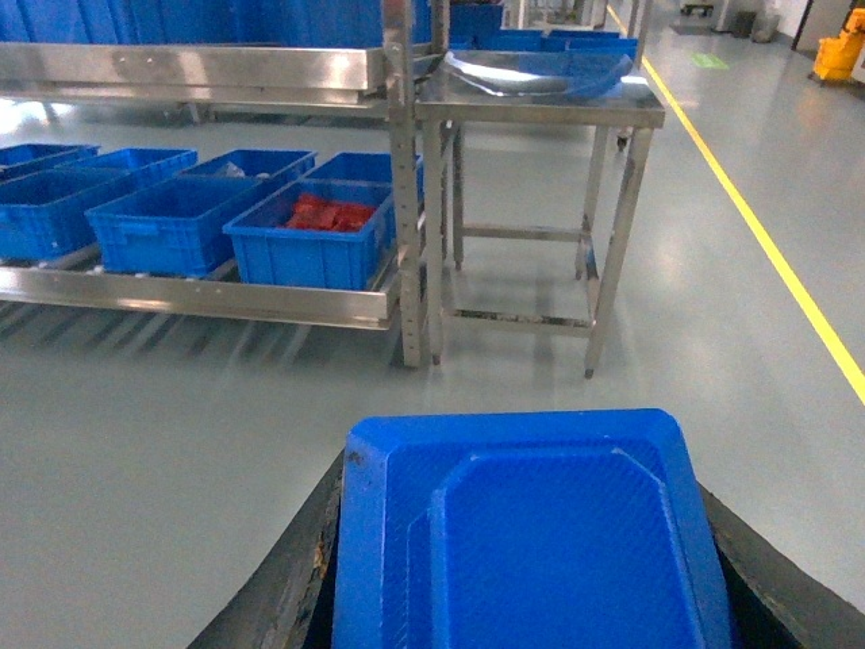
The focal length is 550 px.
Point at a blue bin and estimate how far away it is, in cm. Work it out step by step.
Pixel: (277, 256)
Endpoints: (225, 229), (386, 239)
Apparent size = √((386 − 225)² + (239 − 229)²) = 161 px
Actual size ≈ 40.5 cm
Depth = focal length × actual size ÷ apparent size = 550 × 40.5 ÷ 161 = 138.4 cm
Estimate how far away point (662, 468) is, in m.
0.071
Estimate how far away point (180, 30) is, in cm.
126.3
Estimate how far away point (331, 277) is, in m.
1.358
